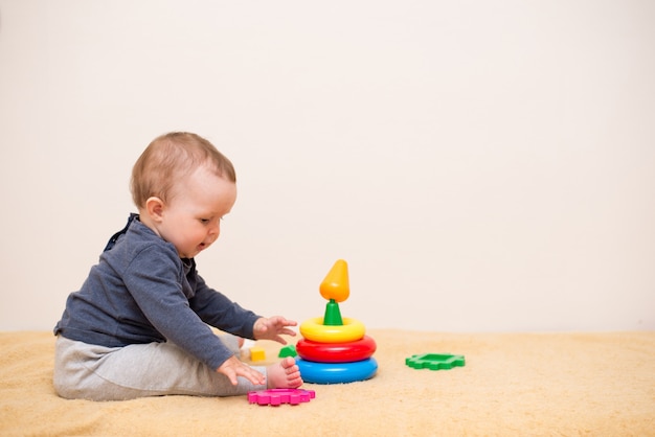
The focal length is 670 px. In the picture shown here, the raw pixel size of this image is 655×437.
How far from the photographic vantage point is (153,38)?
202 cm

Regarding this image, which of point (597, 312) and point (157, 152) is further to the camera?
point (597, 312)

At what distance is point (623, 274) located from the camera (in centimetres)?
203

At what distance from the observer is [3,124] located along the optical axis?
2029mm

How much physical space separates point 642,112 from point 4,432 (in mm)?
1877

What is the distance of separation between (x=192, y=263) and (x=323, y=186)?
681 mm

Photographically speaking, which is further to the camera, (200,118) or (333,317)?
(200,118)

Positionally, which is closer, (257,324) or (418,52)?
(257,324)

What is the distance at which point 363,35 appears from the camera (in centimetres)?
202

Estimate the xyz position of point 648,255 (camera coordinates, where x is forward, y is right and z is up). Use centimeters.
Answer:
(203, 97, -11)

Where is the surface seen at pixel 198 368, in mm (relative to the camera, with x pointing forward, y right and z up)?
(1230, -236, -275)

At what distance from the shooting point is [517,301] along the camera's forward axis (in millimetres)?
2031

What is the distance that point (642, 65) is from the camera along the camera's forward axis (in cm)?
204

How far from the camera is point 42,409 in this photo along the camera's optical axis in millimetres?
1119

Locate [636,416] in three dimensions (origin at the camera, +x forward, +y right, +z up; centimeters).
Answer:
(104, 48, -31)

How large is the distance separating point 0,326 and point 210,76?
39.4 inches

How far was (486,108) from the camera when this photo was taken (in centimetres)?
202

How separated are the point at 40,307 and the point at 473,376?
1.35 m

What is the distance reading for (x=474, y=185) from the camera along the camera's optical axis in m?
2.01

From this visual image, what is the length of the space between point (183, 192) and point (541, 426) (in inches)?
28.8

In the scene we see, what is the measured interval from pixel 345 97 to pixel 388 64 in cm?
16
